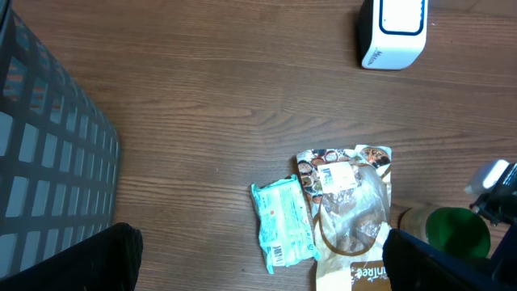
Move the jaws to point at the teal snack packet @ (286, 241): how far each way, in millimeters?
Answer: 37 mm right, 203 mm down
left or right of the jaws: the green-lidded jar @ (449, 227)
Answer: Right
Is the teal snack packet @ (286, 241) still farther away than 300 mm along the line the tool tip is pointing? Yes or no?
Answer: No
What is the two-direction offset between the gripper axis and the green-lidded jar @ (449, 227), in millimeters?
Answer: 232 mm right, 156 mm down
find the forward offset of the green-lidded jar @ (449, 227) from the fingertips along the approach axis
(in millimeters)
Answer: 172 mm
